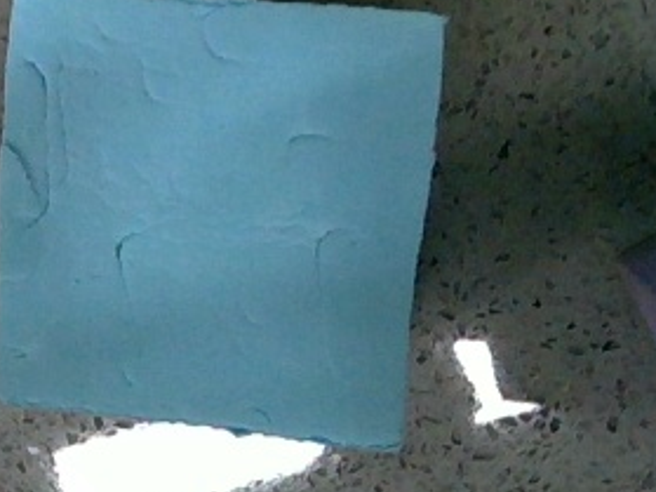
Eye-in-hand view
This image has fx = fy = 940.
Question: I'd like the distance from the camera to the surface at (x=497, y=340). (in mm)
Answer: About 185 mm.

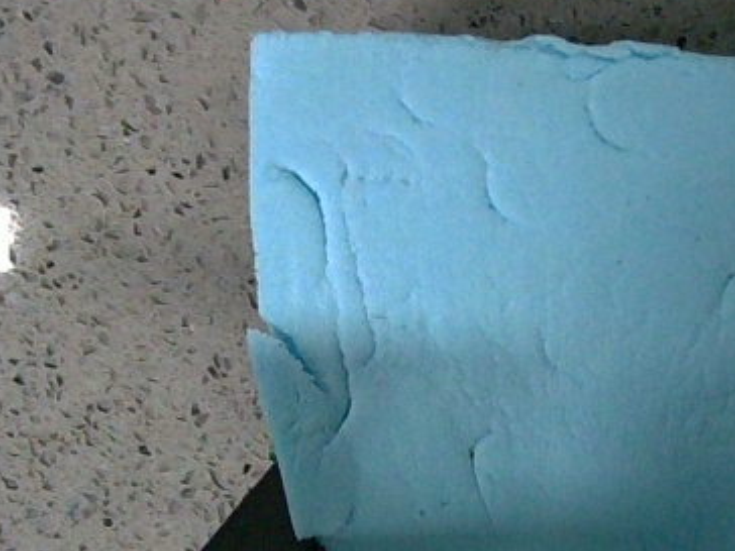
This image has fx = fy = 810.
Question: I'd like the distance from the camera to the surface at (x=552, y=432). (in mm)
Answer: About 68 mm.

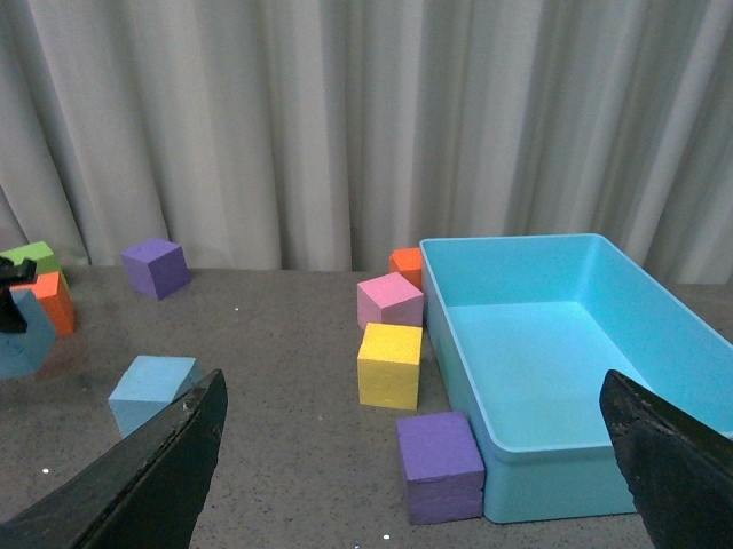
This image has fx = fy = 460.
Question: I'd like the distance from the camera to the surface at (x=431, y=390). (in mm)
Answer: About 488 mm.

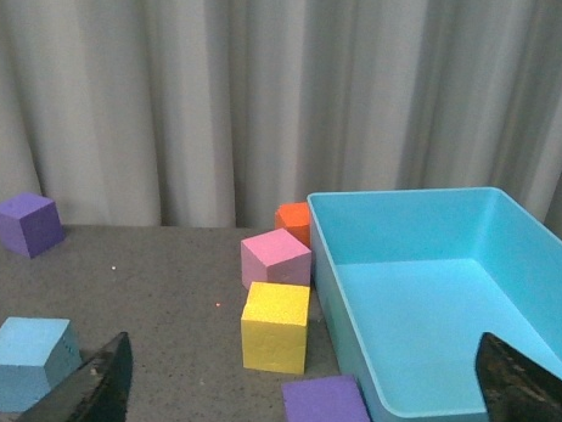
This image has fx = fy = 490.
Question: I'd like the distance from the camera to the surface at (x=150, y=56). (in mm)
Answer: About 631 mm.

